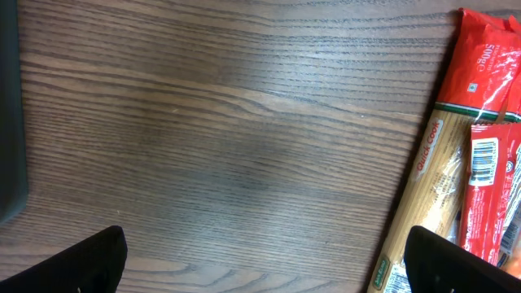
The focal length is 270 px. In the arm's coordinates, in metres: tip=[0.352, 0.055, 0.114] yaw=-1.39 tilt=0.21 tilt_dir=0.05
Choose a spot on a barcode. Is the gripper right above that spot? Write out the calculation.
Barcode: pixel (483, 159)
Going straight down, the gripper lands at: (256, 152)
Offset right in the image ≈ 0.151 m
Offset up in the image ≈ 0.007 m (as if seen from straight overhead; perspective puts the point's pixel below the landing spot)
Image right, in the arm's axes = (cos(yaw), sin(yaw)) = (cos(-1.39), sin(-1.39)) = (0.180, -0.984)
Image up, in the arm's axes = (-sin(yaw), cos(yaw)) = (0.984, 0.180)
Move = offset right × image right + offset up × image up = 0.151 × (0.180, -0.984) + 0.007 × (0.984, 0.180) = (0.034, -0.147) m
New position = tip + move = (0.352, 0.055) + (0.034, -0.147) = (0.386, -0.092) m
Distance to move = √(0.034² + (-0.147)²) = 0.151 m
Lined up (within 0.02 m)? 0.151 ≥ 0.02, so no
